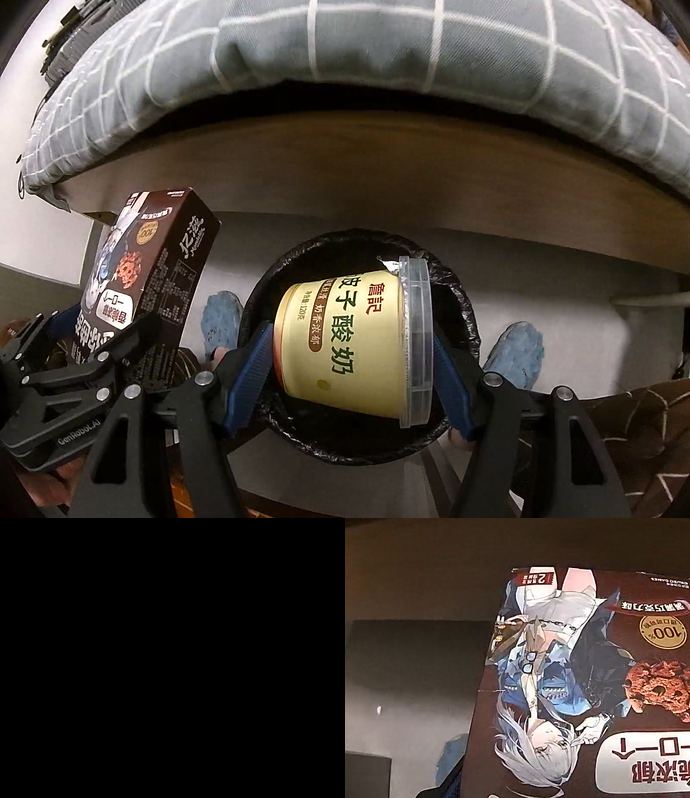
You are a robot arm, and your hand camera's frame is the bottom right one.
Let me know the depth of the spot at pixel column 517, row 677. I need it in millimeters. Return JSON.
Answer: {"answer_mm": 107}
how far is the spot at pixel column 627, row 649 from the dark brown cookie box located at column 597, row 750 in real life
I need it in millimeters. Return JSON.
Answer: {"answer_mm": 39}
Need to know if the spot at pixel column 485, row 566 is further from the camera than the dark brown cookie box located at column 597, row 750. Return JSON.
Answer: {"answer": true}
